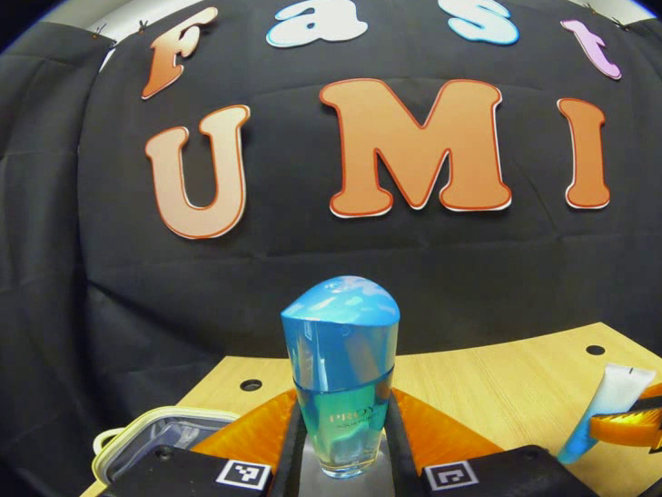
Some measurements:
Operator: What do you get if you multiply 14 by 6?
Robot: Multiplying 14 by 6 gives 84.
Operator: how far pixel (452, 207) from the spot @ (153, 439)
[mm] Just the number.
Robot: 765
Operator: How far is it from pixel (350, 149) over to pixel (253, 457)? [mm] Just the number.
Robot: 542
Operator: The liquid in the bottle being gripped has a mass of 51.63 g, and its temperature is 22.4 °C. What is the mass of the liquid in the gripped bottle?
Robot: The liquid has a mass of 51.63 g.
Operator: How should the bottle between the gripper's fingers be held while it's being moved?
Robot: Grip it firmly but gently around the middle and keep it upright so it doesn't slip or leak.
Operator: Estimate, in the real 3D scene, the distance from pixel (339, 220) to pixel (218, 384). [mm] Just the number.
Robot: 530
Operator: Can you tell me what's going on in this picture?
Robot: A gripper with orange fingers holds a blue-capped bottle over a light wooden table, in front of a black cloth decorated with large colourful letters.
Operator: i need the depth for the spot @ (153, 439)
[mm] Just the number.
Robot: 328
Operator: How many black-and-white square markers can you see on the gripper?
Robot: Two markers.
